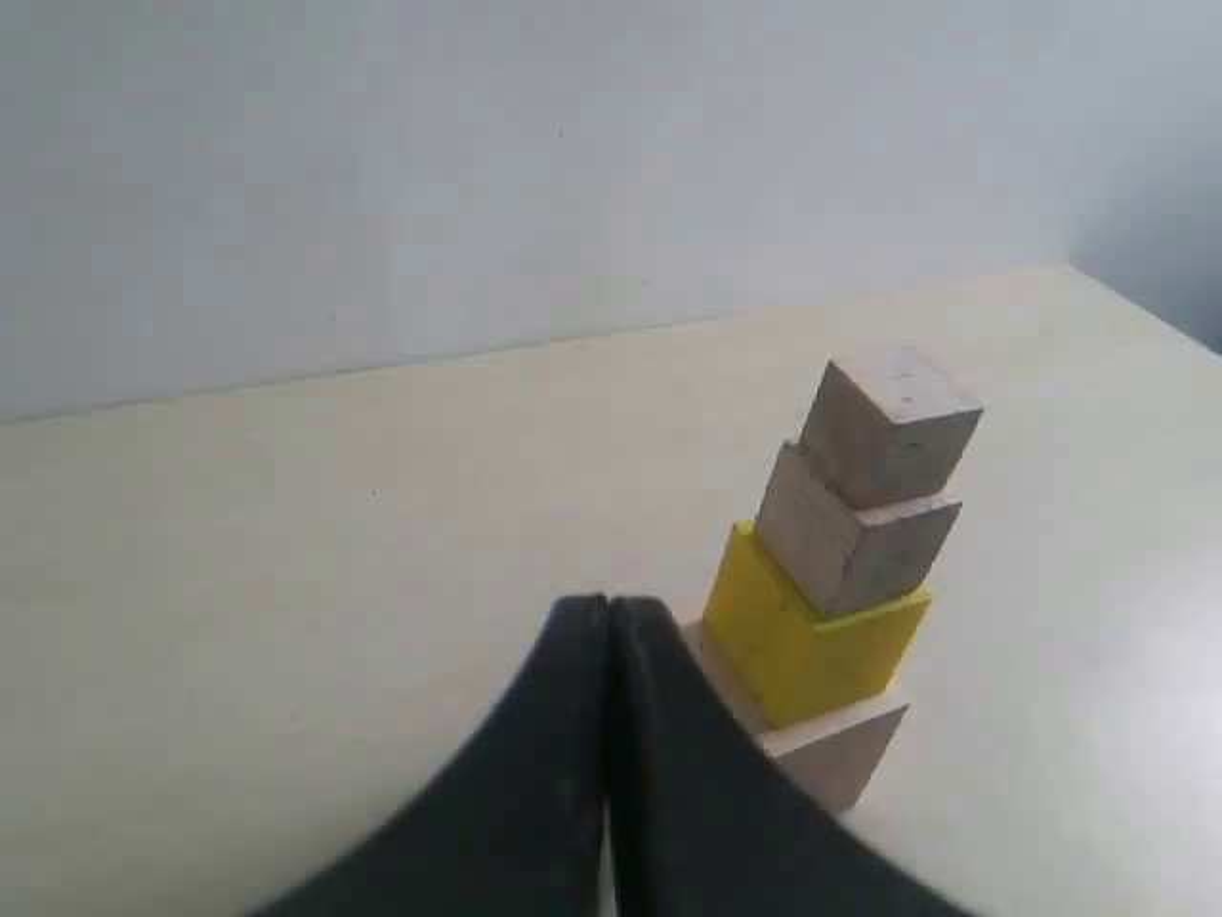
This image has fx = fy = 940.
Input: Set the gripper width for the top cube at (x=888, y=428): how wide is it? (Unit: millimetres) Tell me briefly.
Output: My estimate is 54 mm.
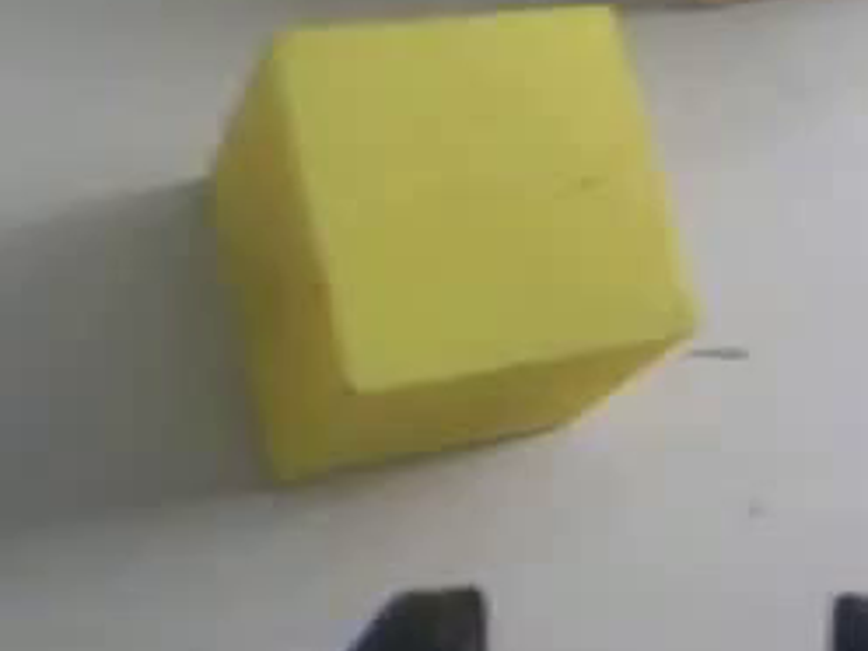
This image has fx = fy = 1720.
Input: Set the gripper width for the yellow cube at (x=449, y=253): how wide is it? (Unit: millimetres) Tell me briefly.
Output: My estimate is 78 mm.
